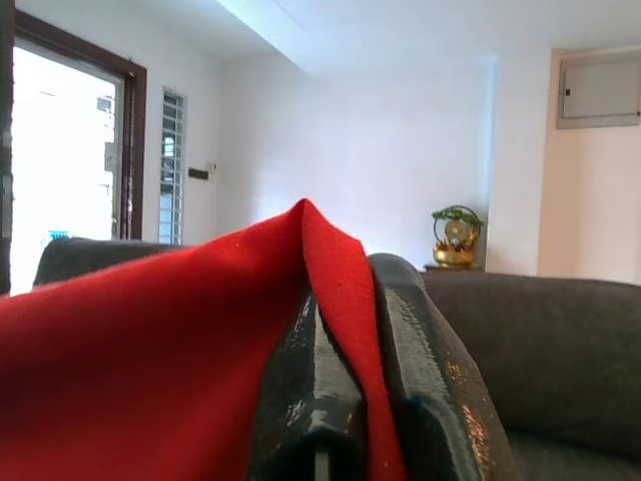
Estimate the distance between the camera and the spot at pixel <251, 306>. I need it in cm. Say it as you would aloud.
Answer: Eight centimetres.
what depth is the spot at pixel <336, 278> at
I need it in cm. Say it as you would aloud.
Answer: Seven centimetres.
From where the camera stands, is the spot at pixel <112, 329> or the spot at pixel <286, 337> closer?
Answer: The spot at pixel <286, 337>.
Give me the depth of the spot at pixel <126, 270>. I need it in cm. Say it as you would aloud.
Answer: Nine centimetres.
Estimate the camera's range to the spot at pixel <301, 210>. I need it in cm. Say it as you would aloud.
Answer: Eight centimetres.
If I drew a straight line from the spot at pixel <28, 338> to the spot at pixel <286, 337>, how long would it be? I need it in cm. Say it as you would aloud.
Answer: Six centimetres.
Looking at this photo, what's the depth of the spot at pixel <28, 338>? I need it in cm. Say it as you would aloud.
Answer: Nine centimetres.
